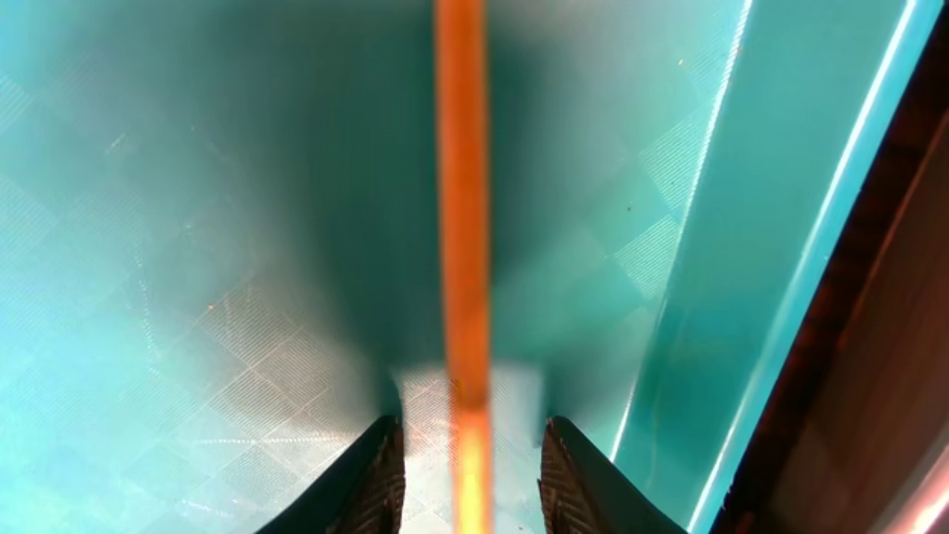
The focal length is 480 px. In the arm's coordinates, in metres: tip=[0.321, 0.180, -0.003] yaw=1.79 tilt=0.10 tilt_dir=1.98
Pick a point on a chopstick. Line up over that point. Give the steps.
Chopstick: at (461, 193)
Spot straight below the gripper: (469, 441)
Offset right in the picture ≈ -0.001 m
Offset up in the picture ≈ 0.050 m
Picture right, in the arm's axes = (cos(yaw), sin(yaw)) = (cos(1.79), sin(1.79)) = (-0.217, 0.976)
Picture up, in the arm's axes = (-sin(yaw), cos(yaw)) = (-0.976, -0.217)
Move = offset right · picture right + offset up · picture up = -0.001 · (-0.217, 0.976) + 0.050 · (-0.976, -0.217) = (-0.049, -0.012) m
Target = tip + move = (0.321, 0.180) + (-0.049, -0.012) = (0.272, 0.168) m
Length of the move = √((-0.049)² + (-0.012)²) = 0.050 m
Already lined up (within 0.02 m)? 0.050 ≥ 0.02, so no
